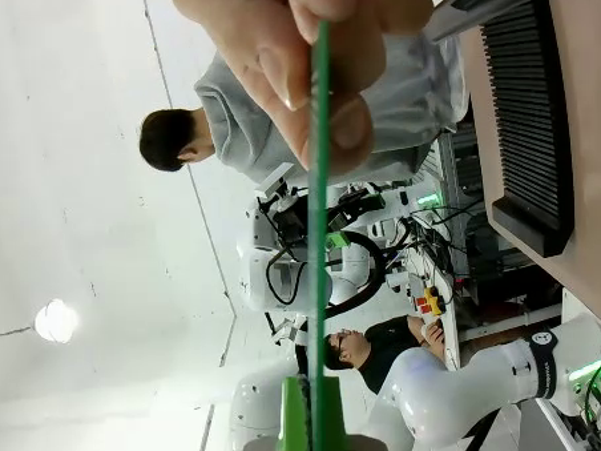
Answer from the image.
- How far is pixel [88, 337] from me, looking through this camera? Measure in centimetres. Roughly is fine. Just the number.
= 513
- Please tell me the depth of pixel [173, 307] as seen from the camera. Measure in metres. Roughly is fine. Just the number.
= 5.18
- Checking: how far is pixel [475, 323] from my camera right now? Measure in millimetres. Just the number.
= 2123
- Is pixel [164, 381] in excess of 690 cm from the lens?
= nope
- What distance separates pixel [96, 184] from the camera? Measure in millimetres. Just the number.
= 4644
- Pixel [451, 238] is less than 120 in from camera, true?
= yep
